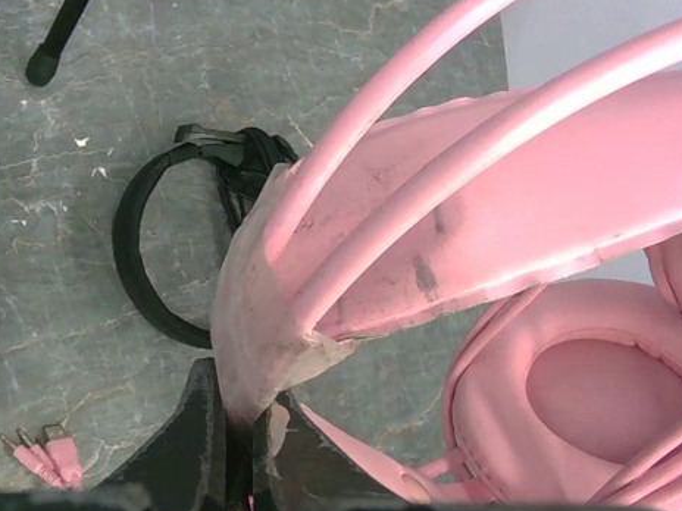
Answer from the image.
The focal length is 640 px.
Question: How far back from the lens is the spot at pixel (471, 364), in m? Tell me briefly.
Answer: The camera sees the spot at pixel (471, 364) at a depth of 0.220 m.

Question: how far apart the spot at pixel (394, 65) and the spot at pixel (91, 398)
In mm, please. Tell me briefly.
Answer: Going straight from the spot at pixel (394, 65) to the spot at pixel (91, 398) covers 384 mm.

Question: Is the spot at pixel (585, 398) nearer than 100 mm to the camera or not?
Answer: no

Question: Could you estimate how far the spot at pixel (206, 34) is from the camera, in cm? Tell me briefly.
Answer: The z-distance from the camera to the spot at pixel (206, 34) is 53.9 cm.

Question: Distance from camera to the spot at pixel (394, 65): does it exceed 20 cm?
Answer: no

